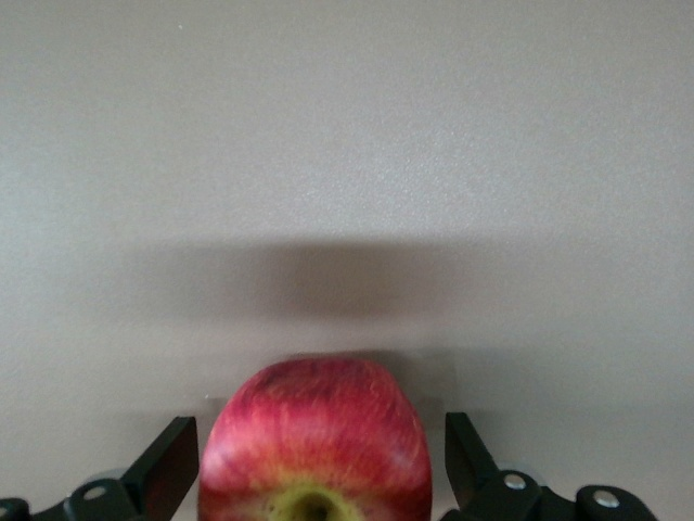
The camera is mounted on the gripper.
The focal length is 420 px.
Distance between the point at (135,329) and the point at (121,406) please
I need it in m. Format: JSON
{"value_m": 0.031}
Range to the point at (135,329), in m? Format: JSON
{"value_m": 0.158}
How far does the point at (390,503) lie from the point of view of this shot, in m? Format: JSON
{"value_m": 0.100}
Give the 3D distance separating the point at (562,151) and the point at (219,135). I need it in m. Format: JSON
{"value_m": 0.122}
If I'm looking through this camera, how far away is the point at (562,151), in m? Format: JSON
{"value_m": 0.147}
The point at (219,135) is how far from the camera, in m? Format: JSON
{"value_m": 0.152}
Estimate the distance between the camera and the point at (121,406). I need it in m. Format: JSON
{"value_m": 0.160}
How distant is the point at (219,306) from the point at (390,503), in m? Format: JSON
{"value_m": 0.091}
